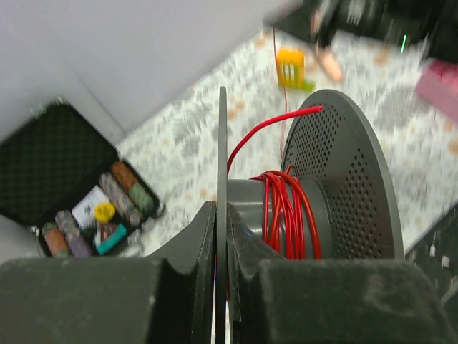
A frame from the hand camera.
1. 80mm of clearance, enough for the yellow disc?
yep
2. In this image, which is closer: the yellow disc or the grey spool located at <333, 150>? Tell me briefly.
The grey spool is closer.
